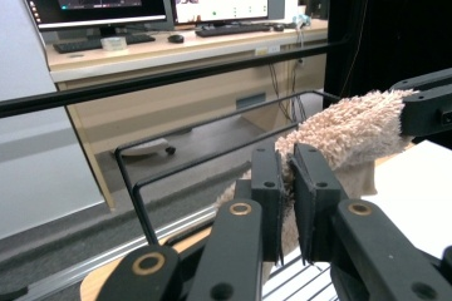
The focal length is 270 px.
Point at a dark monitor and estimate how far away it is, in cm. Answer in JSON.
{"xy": [231, 14], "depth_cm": 165.7}
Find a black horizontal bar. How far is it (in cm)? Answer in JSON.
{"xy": [32, 103], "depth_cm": 77.3}
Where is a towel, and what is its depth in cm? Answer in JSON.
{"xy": [353, 131], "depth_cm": 12.1}
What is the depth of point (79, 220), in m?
1.284
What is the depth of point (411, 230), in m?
0.455
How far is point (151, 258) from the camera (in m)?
0.056
